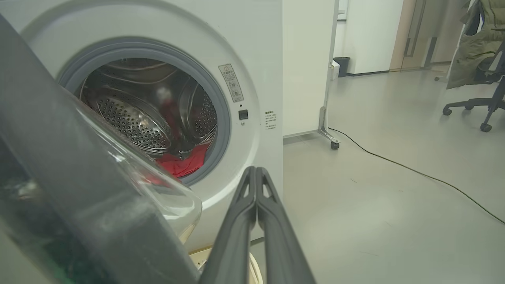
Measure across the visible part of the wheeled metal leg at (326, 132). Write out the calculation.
Real size ~ 22.4 cm
Endpoints: (319, 115), (334, 149)
Size in pixels = sqrt((334 - 319)**2 + (149 - 115)**2) = 37 px
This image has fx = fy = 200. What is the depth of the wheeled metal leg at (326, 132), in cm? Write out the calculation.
Depth = focal length * real size / size in pixels = 200 * 22.4 / 37 = 121.1 cm
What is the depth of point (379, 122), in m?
1.413
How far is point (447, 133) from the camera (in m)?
1.212
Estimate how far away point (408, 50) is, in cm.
281.5
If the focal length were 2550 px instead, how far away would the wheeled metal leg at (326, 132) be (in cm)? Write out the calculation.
Depth = focal length * real size / size in pixels = 2550 * 22.4 / 37 = 1543.8 cm
